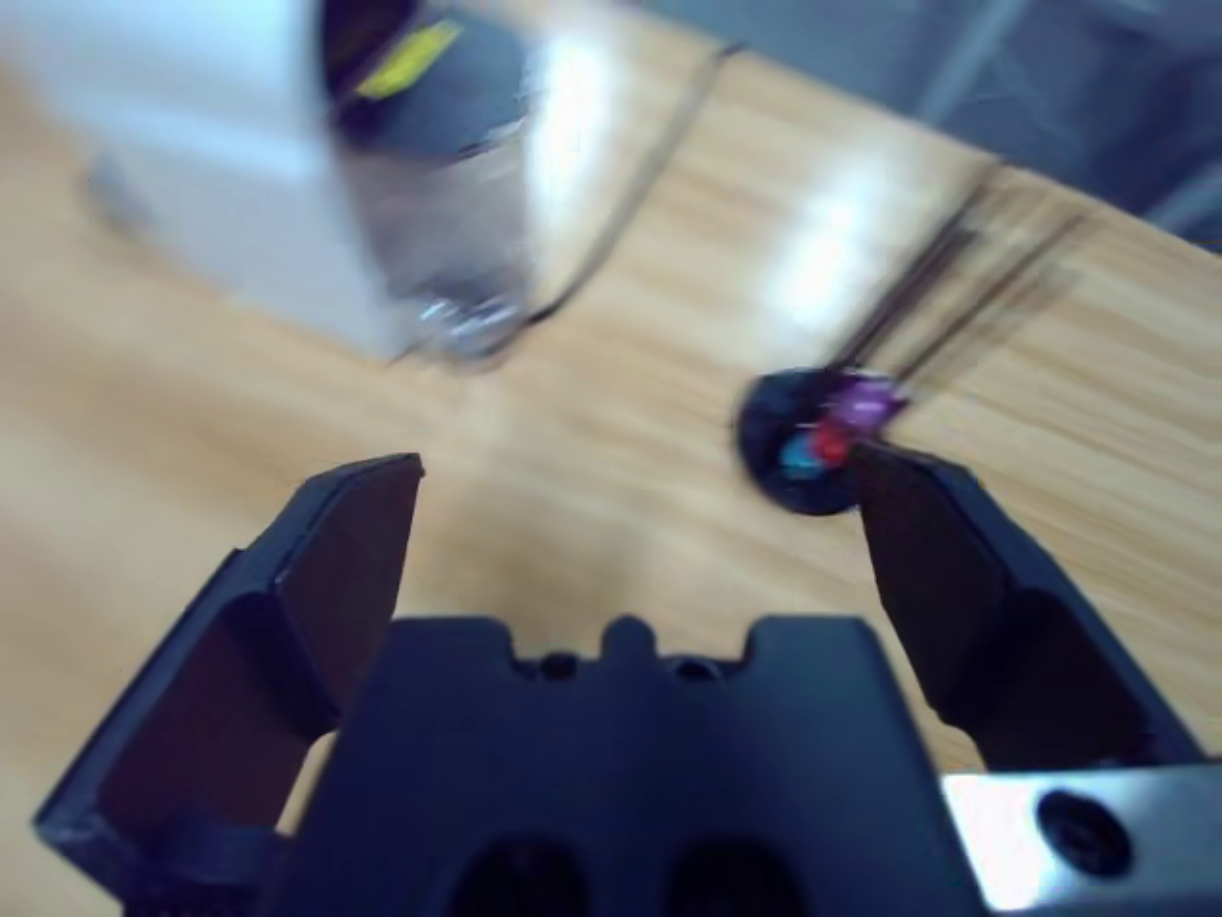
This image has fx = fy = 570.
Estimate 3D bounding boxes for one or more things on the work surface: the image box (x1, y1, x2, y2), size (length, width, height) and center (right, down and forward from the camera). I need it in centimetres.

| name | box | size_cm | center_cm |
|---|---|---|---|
| clear plastic container | [340, 11, 533, 361] | [9.7, 5.7, 17.1] | [-7.6, -12.0, 32.9] |

